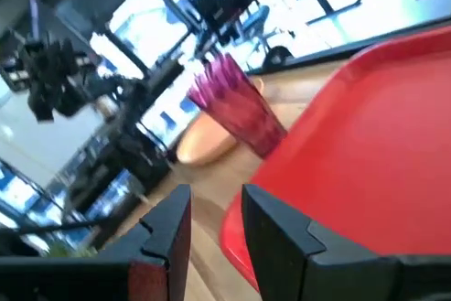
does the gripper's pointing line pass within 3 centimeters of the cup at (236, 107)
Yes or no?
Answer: No
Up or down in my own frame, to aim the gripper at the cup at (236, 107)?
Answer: Down
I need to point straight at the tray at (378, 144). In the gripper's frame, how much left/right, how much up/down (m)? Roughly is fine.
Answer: Right by 0.19 meters / down by 0.06 meters
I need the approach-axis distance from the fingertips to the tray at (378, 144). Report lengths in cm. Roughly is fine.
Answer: Approx. 20 centimeters
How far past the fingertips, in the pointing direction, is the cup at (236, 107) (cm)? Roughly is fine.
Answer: Approx. 32 centimeters
